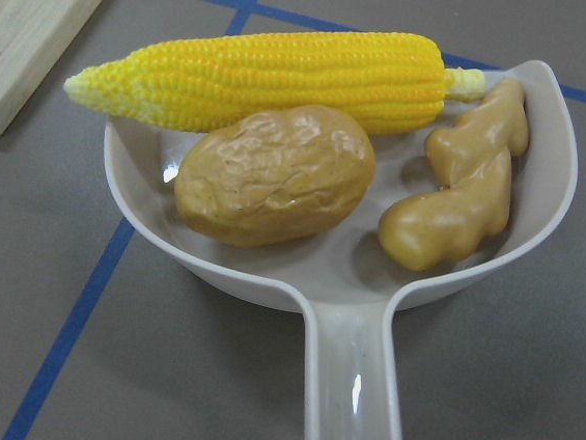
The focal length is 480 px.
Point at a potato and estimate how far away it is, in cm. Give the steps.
Location: (275, 176)
Edges: (176, 198), (374, 153)
Span in the image = √((374 − 176)² + (198 − 153)²) = 203 px
Real span ≈ 8.7 cm
Distance = focal length × real span / span in the image = 480 × 8.7 / 203 = 20.6 cm
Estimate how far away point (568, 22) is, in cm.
33.8
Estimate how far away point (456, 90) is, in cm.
25.0
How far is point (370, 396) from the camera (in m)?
0.158
